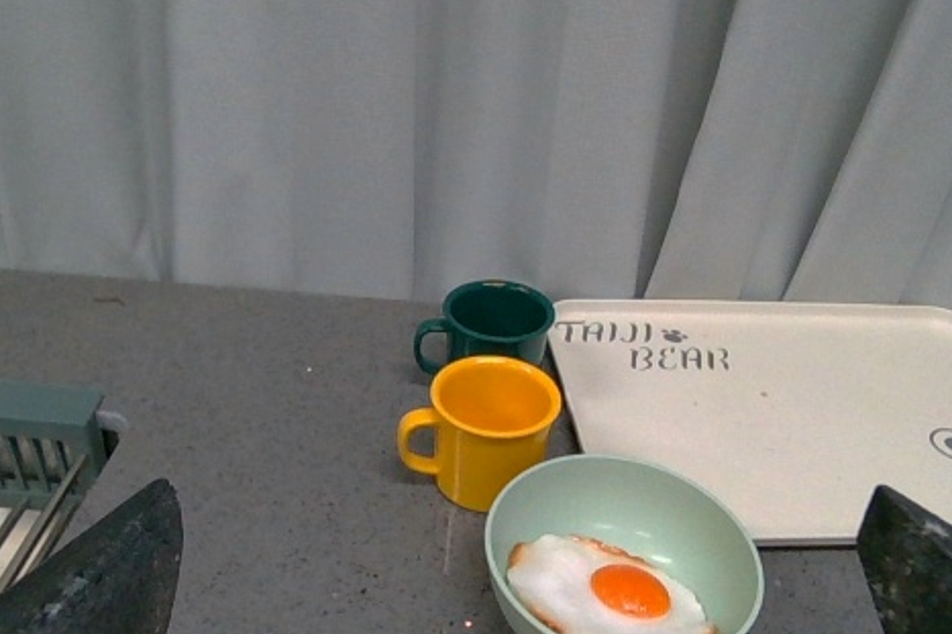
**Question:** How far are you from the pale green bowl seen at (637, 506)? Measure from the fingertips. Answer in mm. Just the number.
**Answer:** 361

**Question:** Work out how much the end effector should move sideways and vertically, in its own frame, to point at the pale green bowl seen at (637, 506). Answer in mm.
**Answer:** right: 100 / down: 221

